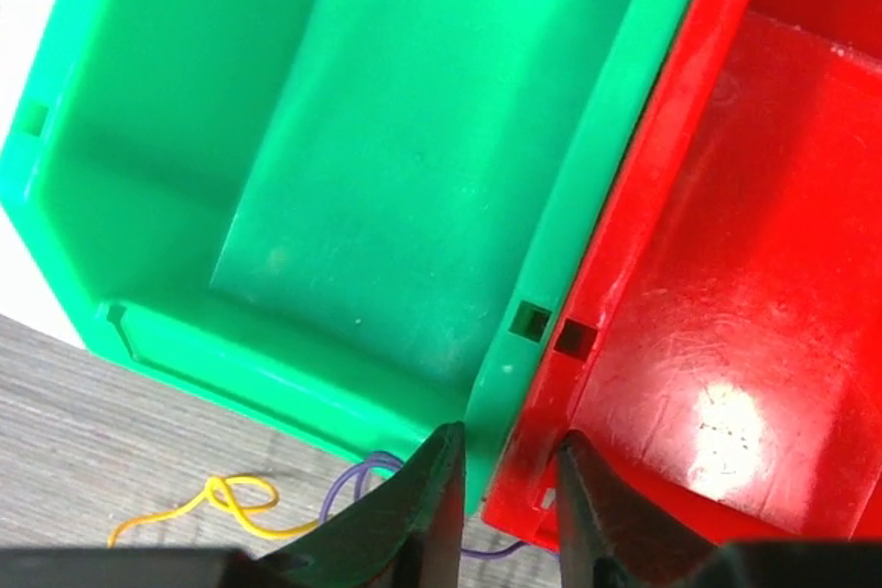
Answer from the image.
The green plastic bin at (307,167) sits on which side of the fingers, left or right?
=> left
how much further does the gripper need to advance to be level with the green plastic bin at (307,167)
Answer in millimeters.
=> ~99 mm
